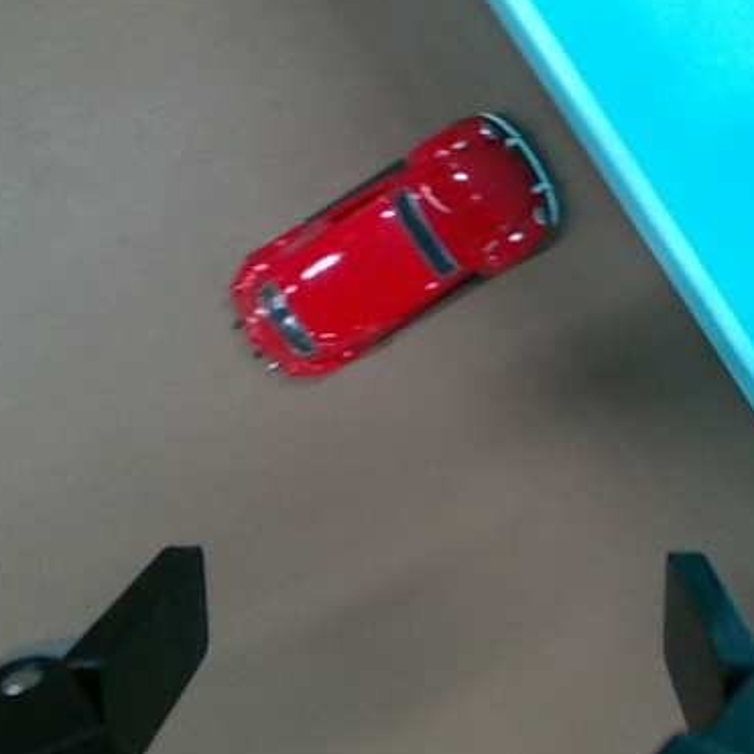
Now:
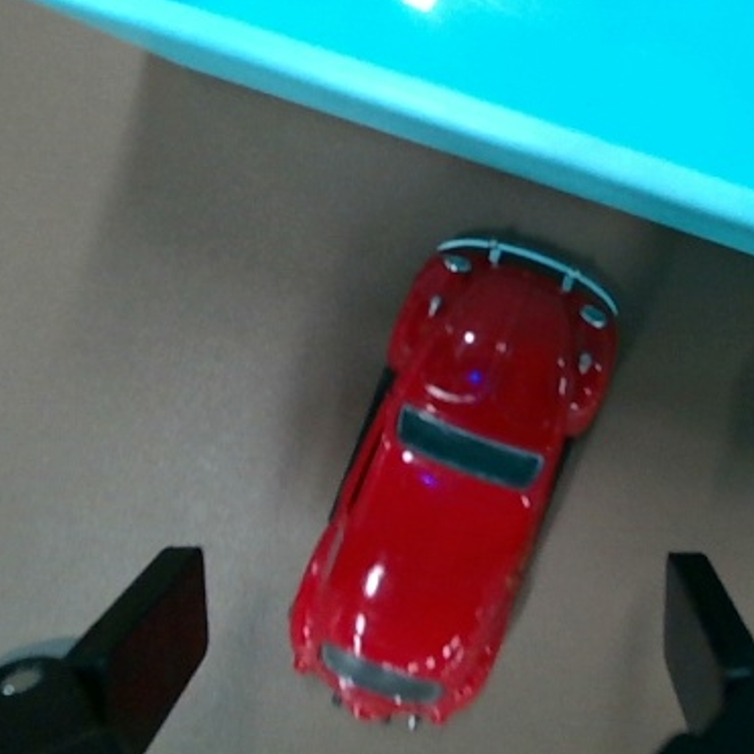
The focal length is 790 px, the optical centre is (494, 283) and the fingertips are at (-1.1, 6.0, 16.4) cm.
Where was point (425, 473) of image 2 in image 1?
[392, 229]
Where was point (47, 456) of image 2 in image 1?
[157, 59]
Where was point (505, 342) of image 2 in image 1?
[482, 195]
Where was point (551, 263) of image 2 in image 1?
[539, 170]
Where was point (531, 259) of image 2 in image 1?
[529, 160]
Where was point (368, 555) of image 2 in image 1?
[328, 251]
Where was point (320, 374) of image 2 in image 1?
[360, 133]
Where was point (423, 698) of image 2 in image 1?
[298, 350]
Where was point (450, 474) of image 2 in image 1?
[405, 239]
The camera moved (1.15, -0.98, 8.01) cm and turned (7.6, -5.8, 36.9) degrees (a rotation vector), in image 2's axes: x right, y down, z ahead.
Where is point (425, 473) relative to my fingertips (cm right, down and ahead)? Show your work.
Same point in image 1: (392, 229)
Lens distortion: small
With the camera's turn undone = (392, 229) rotated by (-7.6, 5.8, -36.9) degrees = (488, 374)
Shift in y = 374 − 473 = -99 px
Pixels from centre = 374 − 283 = 91 px
Depth = (focal length × move down − pixels from centre × move ahead) ÷ shift = (790 × (-0.98) − 91 × 8.01) ÷ (-99) = (-774.2 − 728.91) ÷ (-99) = -1503.11 ÷ (-99) = 15.2 cm
Right of the camera = (x − centre x) × depth ÷ focal length = (425 − 494) × 15.2 ÷ 790 = -1.3 cm
Down from the camera = (y − centre y) × depth ÷ focal length = (473 − 283) × 15.2 ÷ 790 = 3.7 cm
Offset = (right, down, depth) − fingertips = (-1.3, 3.7, 15.2) − (-1.1, 6.0, 16.4) = (-0.2, -2.3, -1.2) cm
Between the fingers? no
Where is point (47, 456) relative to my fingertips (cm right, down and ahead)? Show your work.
Same point in image 1: (157, 59)
Lens distortion: small
With the camera's turn undone = (157, 59) rotated by (-7.6, 5.8, -36.9) degrees = (215, 377)
Shift in x = 215 − 47 = 168 px
Pixels from centre = 215 − 494 = -279 px
Depth = (focal length × move right − pixels from centre × move ahead) ÷ shift = (790 × 1.15 − (-279) × 8.01) ÷ 168 = (908.5 − (-2234.79)) ÷ 168 = 3143.29 ÷ 168 = 18.7 cm
Right of the camera = (x − centre x) × depth ÷ focal length = (47 − 494) × 18.7 ÷ 790 = -10.6 cm
Down from the camera = (y − centre y) × depth ÷ focal length = (456 − 283) × 18.7 ÷ 790 = 4.1 cm
Offset = (right, down, depth) − fingertips = (-10.6, 4.1, 18.7) − (-1.1, 6.0, 16.4) = (-9.5, -1.9, 2.3) cm
Between the fingers? no
